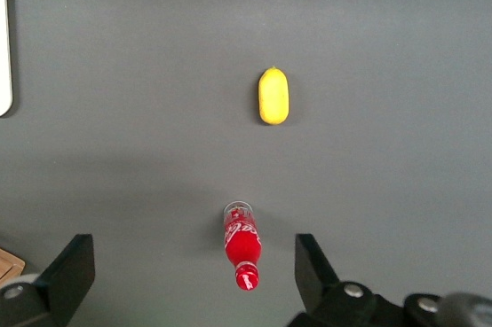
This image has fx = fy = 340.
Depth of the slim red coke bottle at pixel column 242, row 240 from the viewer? Approximately 47.3 centimeters
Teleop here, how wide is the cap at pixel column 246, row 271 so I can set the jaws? Approximately 2.7 centimeters
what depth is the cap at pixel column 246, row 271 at Approximately 41.6 centimeters
